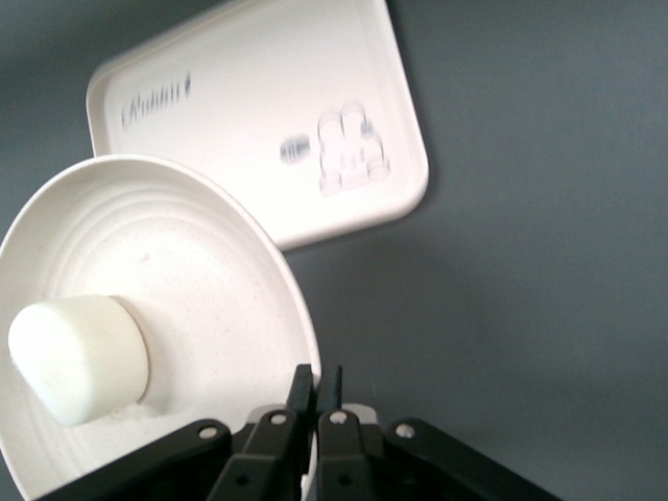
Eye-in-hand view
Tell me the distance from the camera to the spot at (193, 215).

0.178 meters, roughly.

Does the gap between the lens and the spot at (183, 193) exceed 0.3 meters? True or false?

False.

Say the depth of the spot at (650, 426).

Roughly 0.257 meters from the viewpoint.

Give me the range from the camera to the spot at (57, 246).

Roughly 0.194 meters.

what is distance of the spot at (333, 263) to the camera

It's roughly 0.322 meters from the lens.

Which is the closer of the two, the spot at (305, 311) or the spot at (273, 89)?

the spot at (305, 311)

